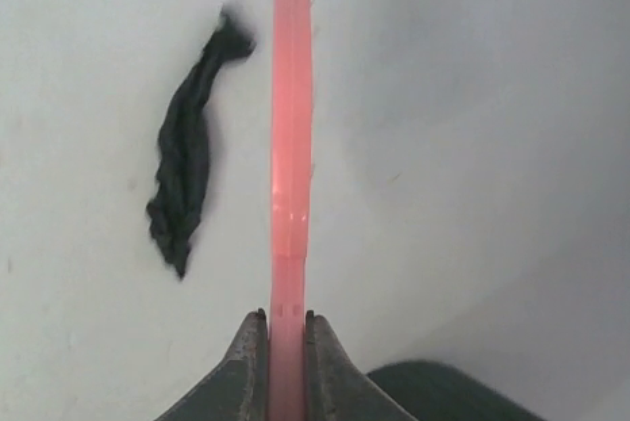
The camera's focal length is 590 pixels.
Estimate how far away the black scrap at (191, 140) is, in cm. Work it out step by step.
Real span ≈ 13.3 cm
Edge pixels: (158, 247), (230, 14)
Span in pixels = √((230 - 158)² + (247 - 14)²) = 244 px
Distance from the camera = focal length · real span / span in pixels = 590 · 13.3 / 244 = 32.2 cm
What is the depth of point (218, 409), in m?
0.085
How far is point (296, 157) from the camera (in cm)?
14.9
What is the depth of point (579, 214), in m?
0.447
